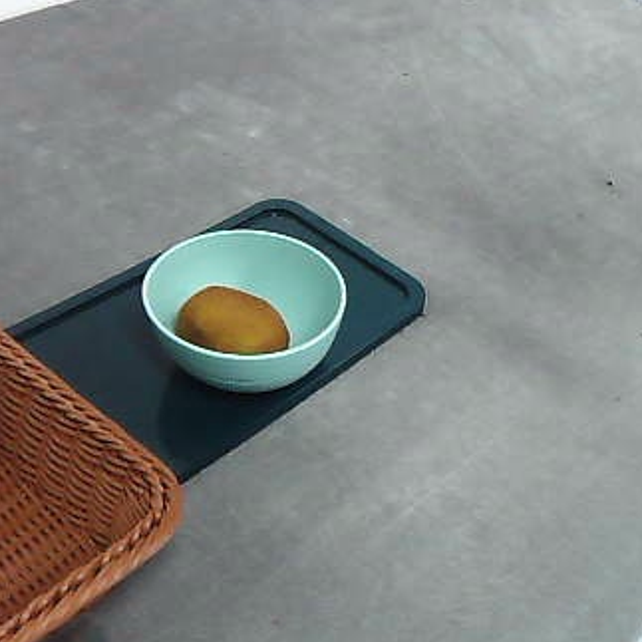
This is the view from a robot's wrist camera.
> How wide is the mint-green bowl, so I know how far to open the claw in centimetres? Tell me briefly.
Just about 11.8 centimetres.
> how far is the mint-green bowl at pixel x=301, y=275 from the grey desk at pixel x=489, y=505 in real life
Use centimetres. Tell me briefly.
Around 20.0 centimetres.
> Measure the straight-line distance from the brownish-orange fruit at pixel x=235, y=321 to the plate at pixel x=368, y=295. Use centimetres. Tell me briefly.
My estimate is 13.1 centimetres.
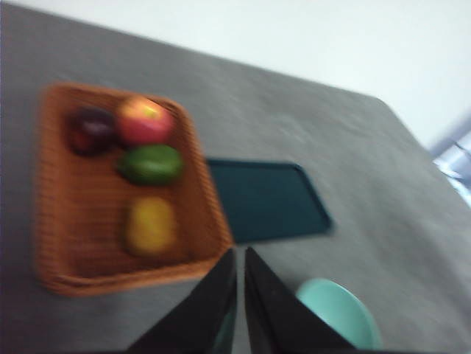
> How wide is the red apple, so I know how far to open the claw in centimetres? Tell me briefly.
Just about 7.5 centimetres.
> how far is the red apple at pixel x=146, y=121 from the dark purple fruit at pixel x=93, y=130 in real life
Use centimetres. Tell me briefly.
Around 6.6 centimetres.
